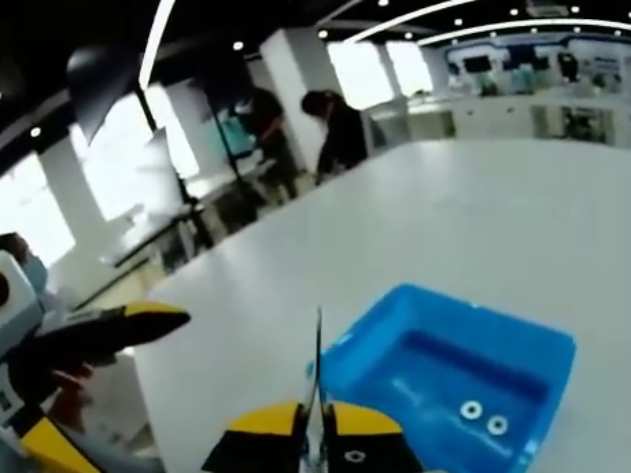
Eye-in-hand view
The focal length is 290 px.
The estimated depth of the surface at x=472, y=61 from the camera is 3.67 metres.
Along the optical axis, the surface at x=257, y=66 is offset behind the surface at x=199, y=399 by 3.64 metres.
Between the surface at x=283, y=33 and the surface at x=277, y=274, the one that comes first in depth is the surface at x=277, y=274.
By my estimate, the surface at x=516, y=214 is 0.39 metres from the camera.
The distance between the lens and the surface at x=165, y=121 is 3.36 metres.
